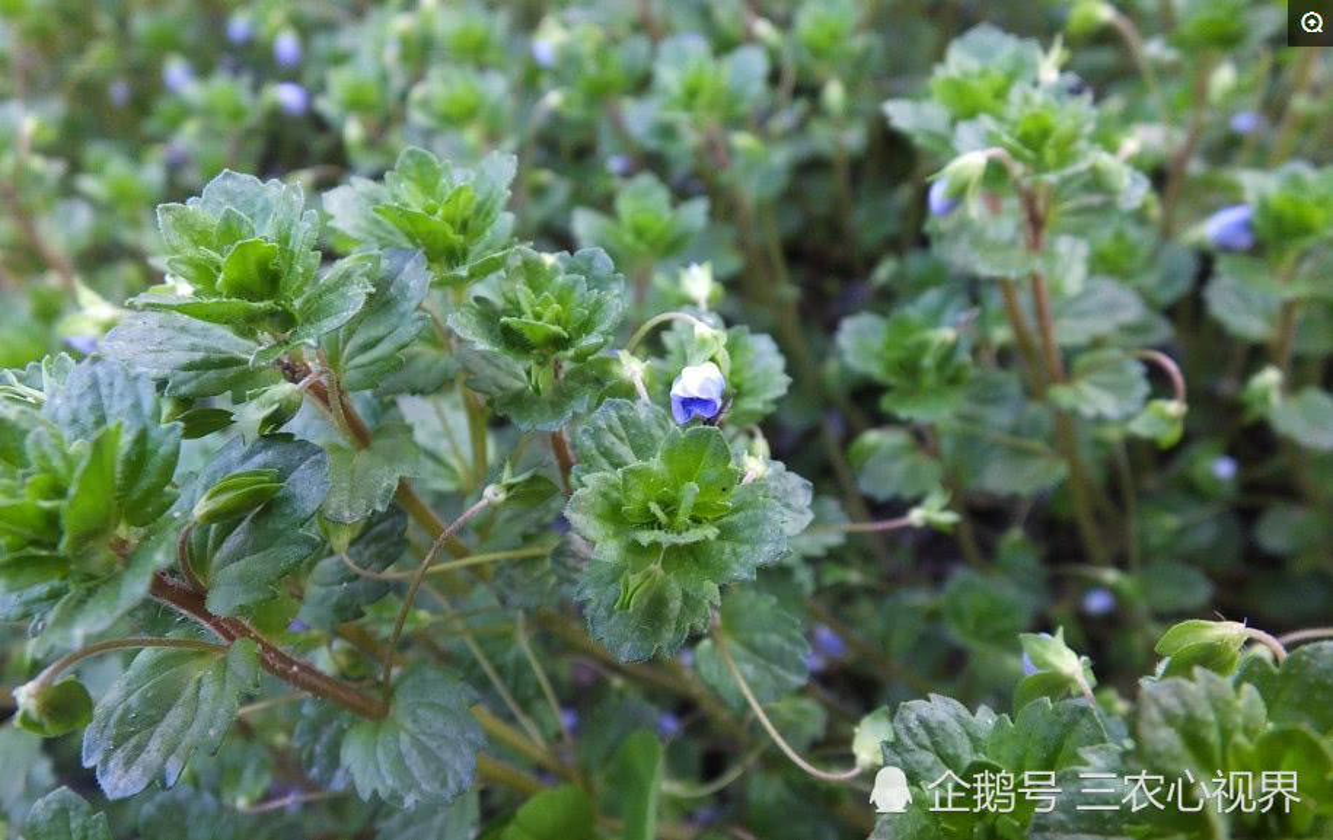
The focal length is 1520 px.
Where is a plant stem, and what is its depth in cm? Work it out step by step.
Location: (265, 651)
Edges: (152, 584), (379, 718)
Span in pixels = √((379 - 152)² + (718 - 584)²) = 264 px
Actual span ≈ 2.1 cm
Distance from the camera = focal length · actual span / span in pixels = 1520 · 2.1 / 264 = 12.1 cm
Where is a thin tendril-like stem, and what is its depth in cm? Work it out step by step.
Location: (118, 647)
Edges: (28, 683), (226, 645)
Span in pixels = √((226 - 28)² + (683 - 645)²) = 202 px
Actual span ≈ 1.5 cm
Distance from the camera = focal length · actual span / span in pixels = 1520 · 1.5 / 202 = 11.3 cm
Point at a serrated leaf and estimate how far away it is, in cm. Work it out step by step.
Location: (166, 714)
Edges: (96, 769), (254, 644)
Span in pixels = √((254 - 96)² + (769 - 644)²) = 201 px
Actual span ≈ 1.5 cm
Distance from the camera = focal length · actual span / span in pixels = 1520 · 1.5 / 201 = 11.3 cm
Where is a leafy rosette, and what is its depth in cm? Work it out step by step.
Location: (238, 288)
Edges: (136, 367), (316, 224)
Span in pixels = √((316 - 136)² + (367 - 224)²) = 230 px
Actual span ≈ 1.8 cm
Distance from the camera = focal length · actual span / span in pixels = 1520 · 1.8 / 230 = 11.9 cm
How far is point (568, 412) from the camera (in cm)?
11.9
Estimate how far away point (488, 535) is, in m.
0.14
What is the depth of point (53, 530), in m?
0.11
